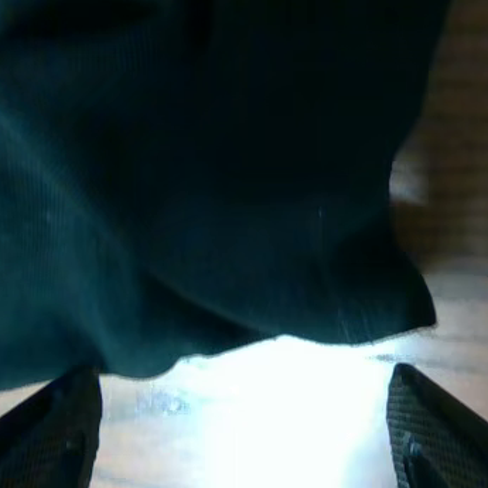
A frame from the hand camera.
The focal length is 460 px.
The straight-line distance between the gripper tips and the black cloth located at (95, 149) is 6cm.
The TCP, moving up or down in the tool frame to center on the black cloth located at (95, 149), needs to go 5cm up.
